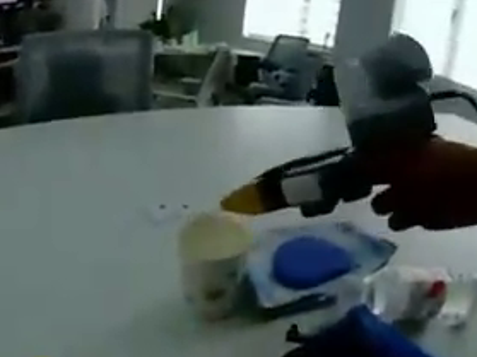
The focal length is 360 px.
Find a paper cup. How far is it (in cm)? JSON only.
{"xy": [216, 241], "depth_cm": 32.8}
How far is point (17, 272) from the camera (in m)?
0.346
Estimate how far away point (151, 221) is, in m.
0.483
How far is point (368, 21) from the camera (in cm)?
294.4
